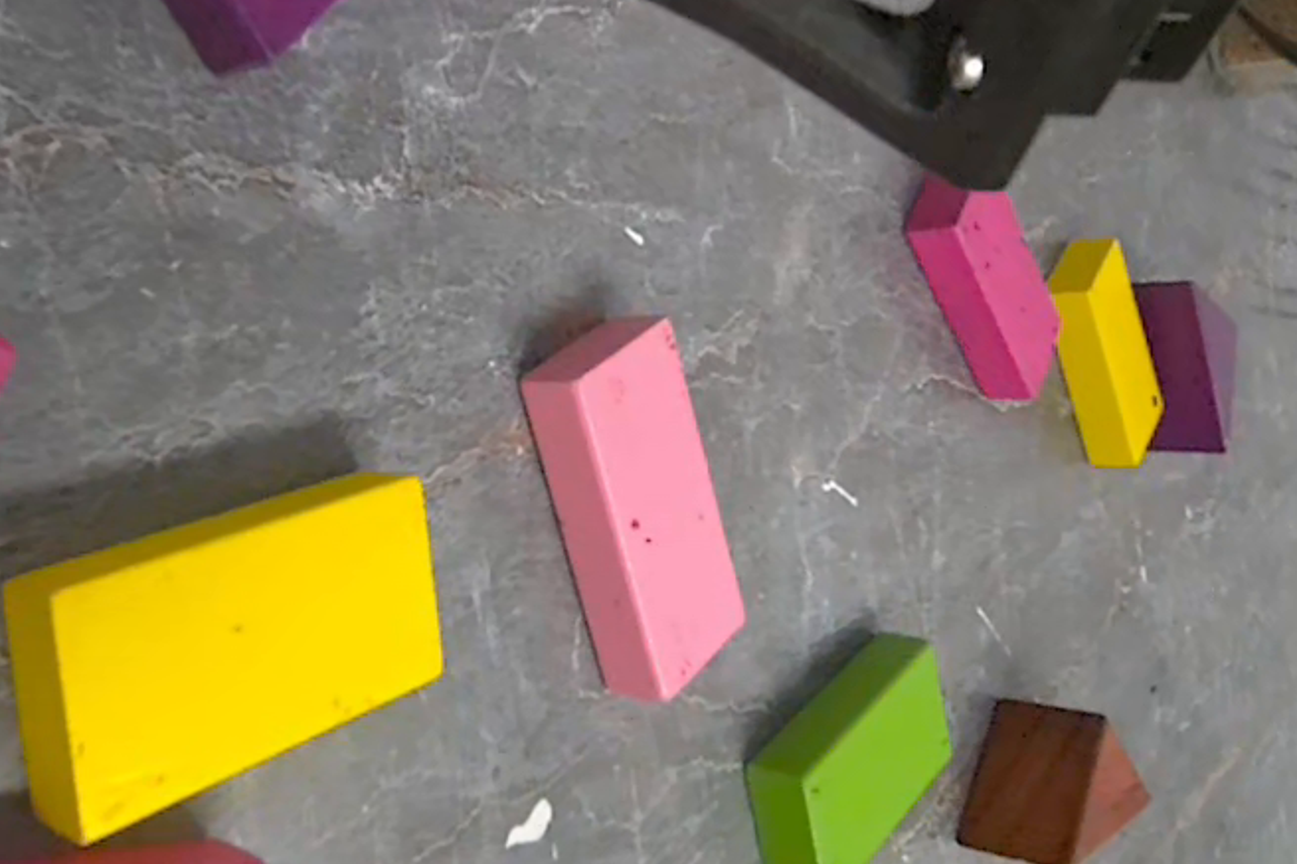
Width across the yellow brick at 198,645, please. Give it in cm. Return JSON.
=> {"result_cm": 3.2}
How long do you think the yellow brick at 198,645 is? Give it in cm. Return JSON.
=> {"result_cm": 6.1}
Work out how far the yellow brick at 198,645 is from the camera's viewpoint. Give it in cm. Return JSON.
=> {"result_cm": 17.3}
